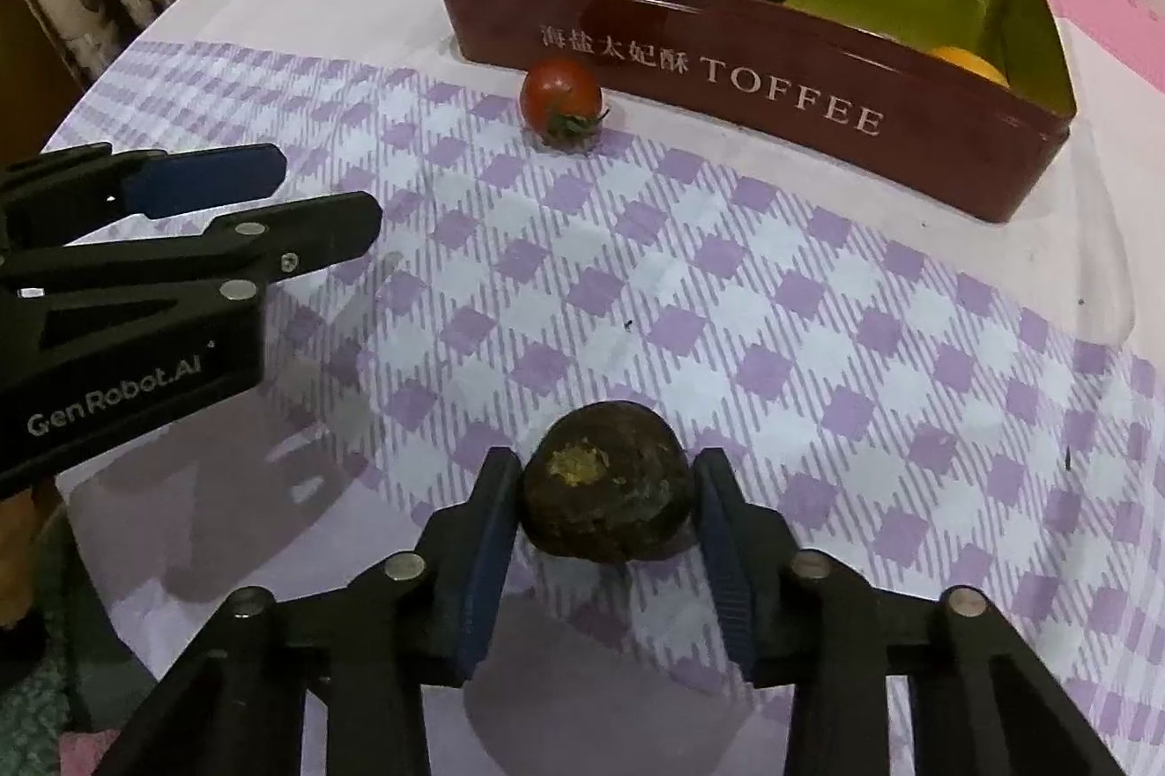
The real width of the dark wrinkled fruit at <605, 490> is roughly 1.4 inches.
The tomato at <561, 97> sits 6.3 inches from the camera.
